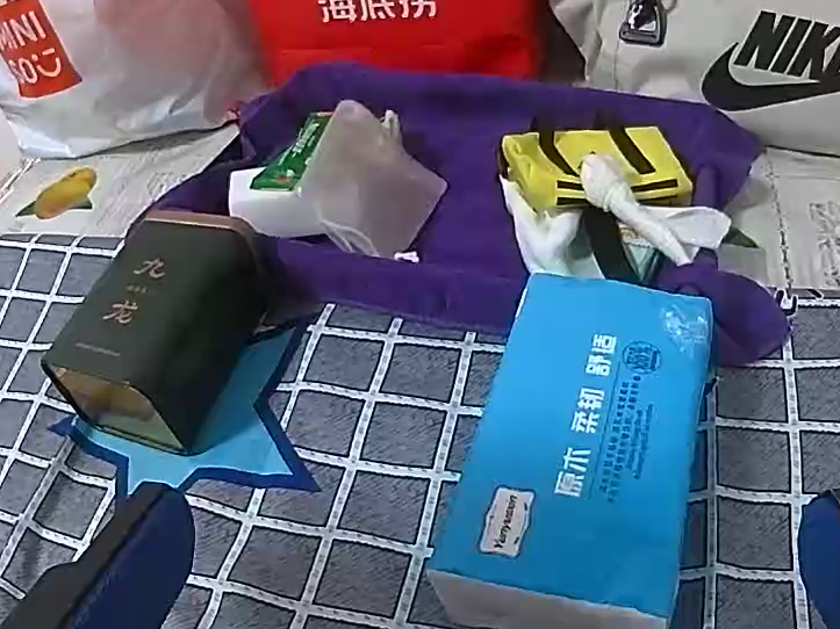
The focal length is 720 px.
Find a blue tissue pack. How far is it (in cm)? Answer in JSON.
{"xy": [569, 508], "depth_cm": 24.8}
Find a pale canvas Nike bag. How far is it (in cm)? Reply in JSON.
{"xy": [827, 27], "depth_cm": 43.5}
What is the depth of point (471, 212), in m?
0.457
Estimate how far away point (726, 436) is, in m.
0.327
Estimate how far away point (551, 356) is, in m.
0.302
